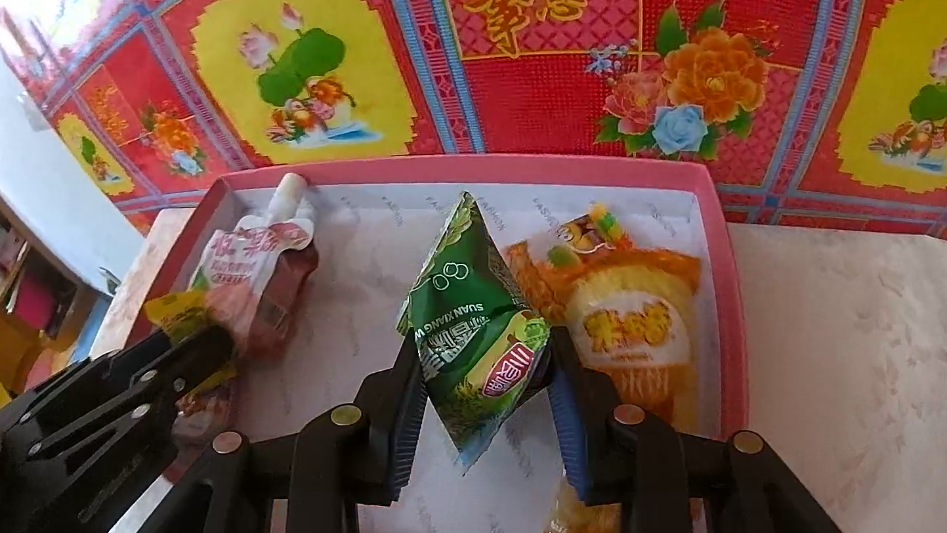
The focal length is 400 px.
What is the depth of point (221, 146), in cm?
19.8
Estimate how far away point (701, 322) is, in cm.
12.7
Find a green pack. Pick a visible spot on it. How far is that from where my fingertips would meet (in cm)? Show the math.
Where the fingertips would meet: at (494, 345), depth ≈ 12.9 cm
Green pack: at (480, 337), depth ≈ 10.2 cm
Ahead = object depth - fingertip depth = 10.2 - 12.9 = -2.7 cm
Right of the fingertips ≈ -0.4 cm
Down from the fingertips ≈ -1.0 cm
Straight-line distance = √(ahead² + right² + down²) = √((-2.7)² + (-0.4)² + (-1.0)²) = 2.9 cm
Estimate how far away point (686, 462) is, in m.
0.063
